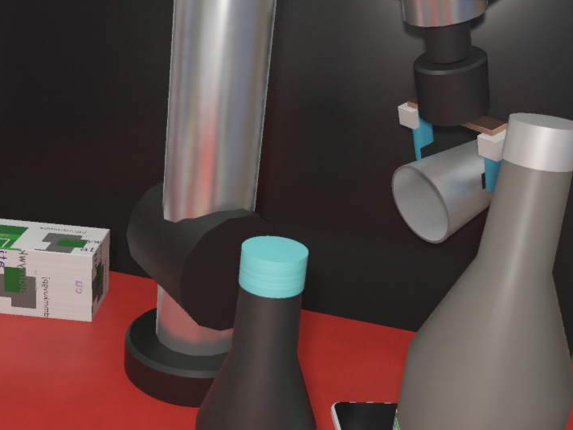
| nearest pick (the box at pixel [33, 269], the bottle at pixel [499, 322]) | the bottle |
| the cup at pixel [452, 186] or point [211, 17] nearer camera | point [211, 17] |
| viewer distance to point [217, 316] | 56.4 cm |
